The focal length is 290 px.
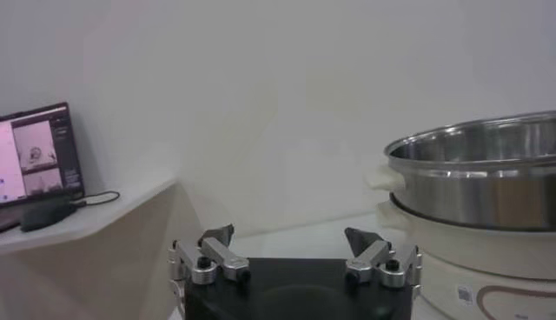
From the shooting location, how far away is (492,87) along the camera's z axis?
65.7 cm

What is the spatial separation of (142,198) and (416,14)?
2.438ft

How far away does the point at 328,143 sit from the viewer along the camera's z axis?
28.87 inches

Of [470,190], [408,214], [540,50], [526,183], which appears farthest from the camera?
[540,50]

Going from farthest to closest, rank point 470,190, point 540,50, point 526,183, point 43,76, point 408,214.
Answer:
point 43,76 > point 540,50 > point 408,214 > point 470,190 > point 526,183

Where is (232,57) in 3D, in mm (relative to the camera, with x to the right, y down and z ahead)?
(-118, -258, 715)

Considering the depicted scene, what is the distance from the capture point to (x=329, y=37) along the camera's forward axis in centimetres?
68.6

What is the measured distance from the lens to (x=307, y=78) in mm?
708

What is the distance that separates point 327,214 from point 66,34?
2.735ft

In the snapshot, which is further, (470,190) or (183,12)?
(183,12)

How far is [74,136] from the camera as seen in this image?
29.61 inches

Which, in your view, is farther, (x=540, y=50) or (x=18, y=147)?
(x=18, y=147)

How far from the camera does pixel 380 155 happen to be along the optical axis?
2.386 ft

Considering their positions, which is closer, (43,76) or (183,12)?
(183,12)

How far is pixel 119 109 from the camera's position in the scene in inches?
30.05

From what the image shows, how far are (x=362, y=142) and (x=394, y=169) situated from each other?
0.331 meters

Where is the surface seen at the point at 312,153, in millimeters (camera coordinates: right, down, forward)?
(85, -20, 742)

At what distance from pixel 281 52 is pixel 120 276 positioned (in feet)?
2.635

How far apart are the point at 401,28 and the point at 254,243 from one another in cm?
63.4

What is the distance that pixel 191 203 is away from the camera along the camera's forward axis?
79.8 centimetres

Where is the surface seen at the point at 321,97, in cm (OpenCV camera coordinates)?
(10.4, -15.8, 71.4)

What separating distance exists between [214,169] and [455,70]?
64.5 centimetres

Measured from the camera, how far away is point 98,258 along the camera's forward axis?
2.808 ft
